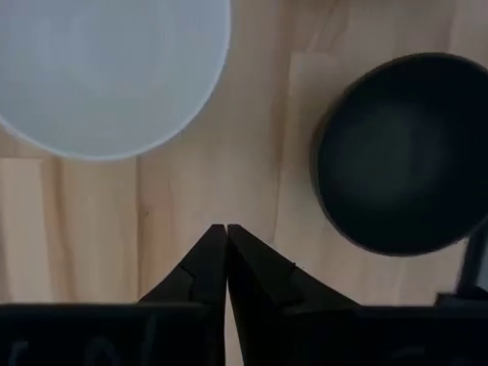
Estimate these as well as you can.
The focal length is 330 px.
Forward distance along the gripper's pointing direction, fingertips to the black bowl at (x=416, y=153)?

19.7 centimeters

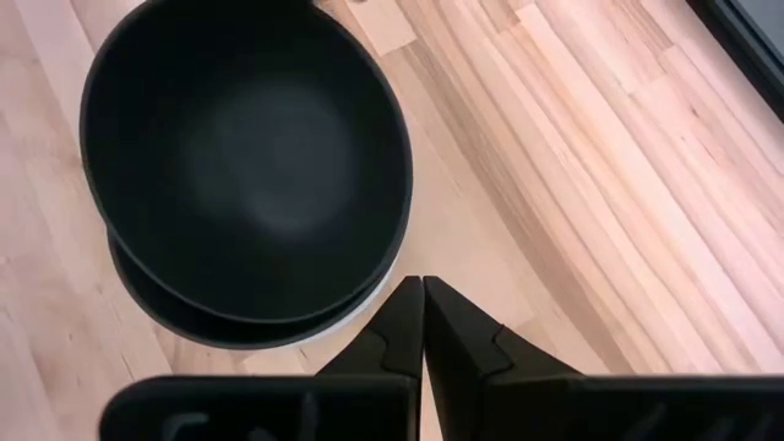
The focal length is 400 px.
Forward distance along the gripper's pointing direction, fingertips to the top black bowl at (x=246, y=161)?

12.0 centimeters

